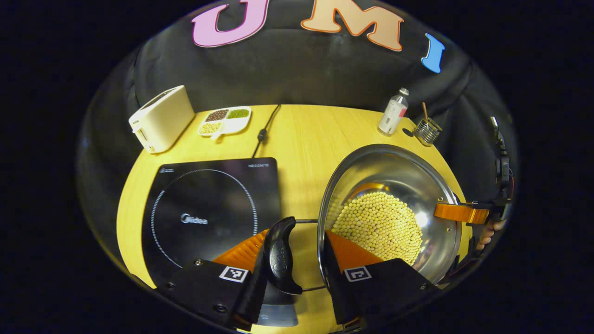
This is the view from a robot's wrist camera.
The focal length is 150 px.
**From the camera's point of view, which is nearer: the surface at column 354, row 122 or the surface at column 411, row 159? Answer in a sentence.**
Of the surface at column 354, row 122 and the surface at column 411, row 159, the lower depth value goes to the surface at column 411, row 159.

**how far between the surface at column 329, row 149 and the yellow wood-grain table located at column 306, row 139
Answer in inches. Answer in a sentence. If it isn't there, say absent.**
The yellow wood-grain table located at column 306, row 139 lies at a distance from the surface at column 329, row 149 of about 2.4 inches.

**How far away does the surface at column 185, row 227 sit from the point where this was shot, in inches? Answer in a sentence.**
Seen from the camera, the surface at column 185, row 227 lies at a depth of 6.1 inches.

